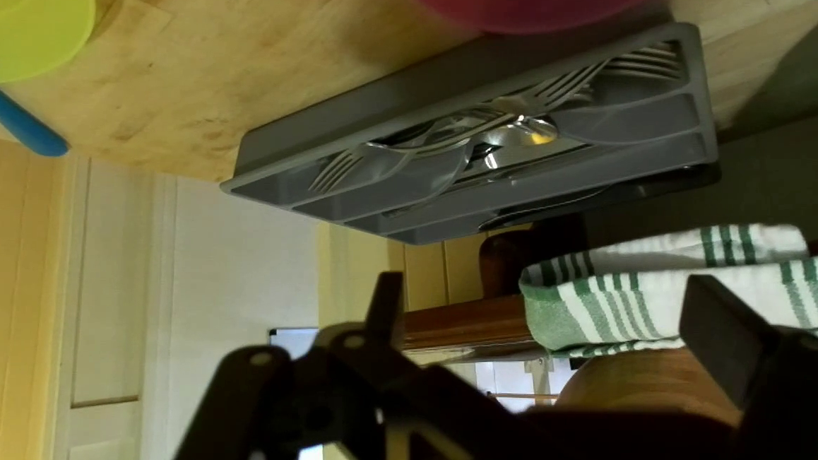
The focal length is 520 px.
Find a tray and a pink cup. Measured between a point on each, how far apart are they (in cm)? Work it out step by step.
Tray: pixel (369, 109), depth: about 31.0 cm
Pink cup: pixel (538, 3), depth: about 12.9 cm
Gap in the image plane: about 7.0 cm
Depth gap = 31.0 - 12.9 = 18.1 cm
Straight-line distance = sqrt(gap in the image plane^2 + depth gap^2) = sqrt(7.0^2 + 18.1^2) = 19.4 cm
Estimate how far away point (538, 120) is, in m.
0.35
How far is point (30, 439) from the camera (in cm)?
211.4
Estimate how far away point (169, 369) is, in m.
1.59
